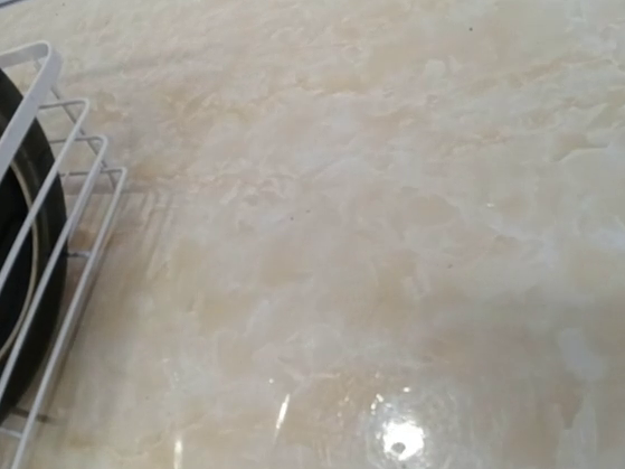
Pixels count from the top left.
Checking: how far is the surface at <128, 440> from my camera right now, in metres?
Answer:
I'd estimate 0.272 m.
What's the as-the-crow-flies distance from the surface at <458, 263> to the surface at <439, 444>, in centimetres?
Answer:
Looks like 8.3 cm.
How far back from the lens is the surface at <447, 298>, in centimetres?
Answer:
Looks like 25.5 cm.
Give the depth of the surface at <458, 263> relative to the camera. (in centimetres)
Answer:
It's 26.1 cm away.
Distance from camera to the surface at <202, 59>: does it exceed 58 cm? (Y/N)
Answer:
N
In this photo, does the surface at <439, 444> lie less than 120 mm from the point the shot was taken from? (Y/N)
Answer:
N
